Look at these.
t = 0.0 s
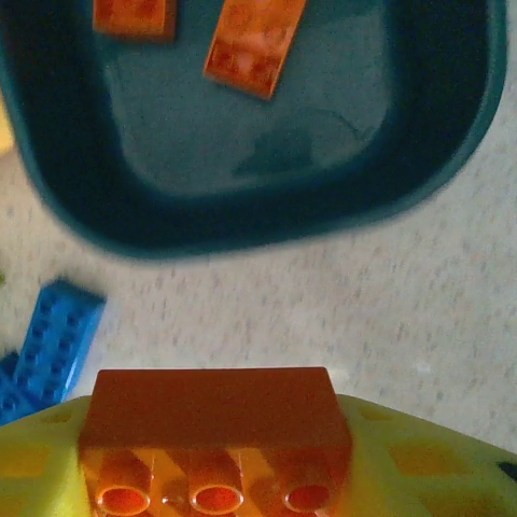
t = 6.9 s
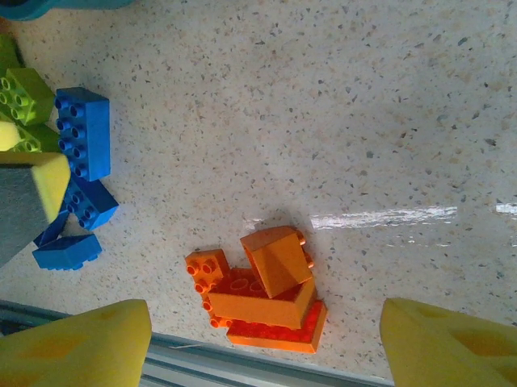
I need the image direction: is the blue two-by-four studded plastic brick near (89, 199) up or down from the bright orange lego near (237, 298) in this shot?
up
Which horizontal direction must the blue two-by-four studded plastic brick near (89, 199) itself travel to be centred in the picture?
right
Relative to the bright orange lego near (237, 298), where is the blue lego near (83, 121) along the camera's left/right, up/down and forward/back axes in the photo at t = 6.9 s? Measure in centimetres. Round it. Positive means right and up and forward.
[-11, +12, +2]
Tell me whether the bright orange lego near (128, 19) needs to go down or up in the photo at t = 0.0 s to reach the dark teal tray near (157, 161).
down
